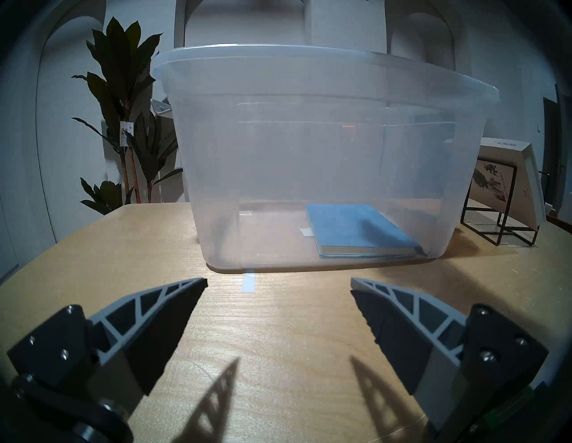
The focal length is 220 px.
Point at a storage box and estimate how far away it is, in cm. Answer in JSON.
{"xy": [310, 124], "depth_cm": 19.9}
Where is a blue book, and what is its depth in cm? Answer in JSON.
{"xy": [359, 230], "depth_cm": 25.1}
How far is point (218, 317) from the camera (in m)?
0.20
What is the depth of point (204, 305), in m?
0.21
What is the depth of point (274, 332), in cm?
18.0
